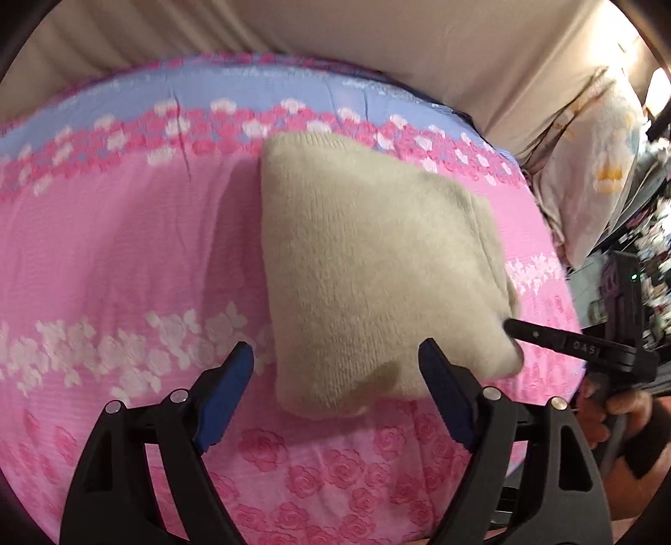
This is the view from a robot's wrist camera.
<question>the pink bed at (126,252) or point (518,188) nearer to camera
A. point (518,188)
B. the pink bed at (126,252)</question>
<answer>B</answer>
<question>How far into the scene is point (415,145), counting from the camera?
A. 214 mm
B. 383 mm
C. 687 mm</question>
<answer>B</answer>
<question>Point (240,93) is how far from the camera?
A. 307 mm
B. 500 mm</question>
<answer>A</answer>
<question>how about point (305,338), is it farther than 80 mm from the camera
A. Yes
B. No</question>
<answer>A</answer>
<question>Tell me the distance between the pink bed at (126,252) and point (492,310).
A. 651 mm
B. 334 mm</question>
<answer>B</answer>
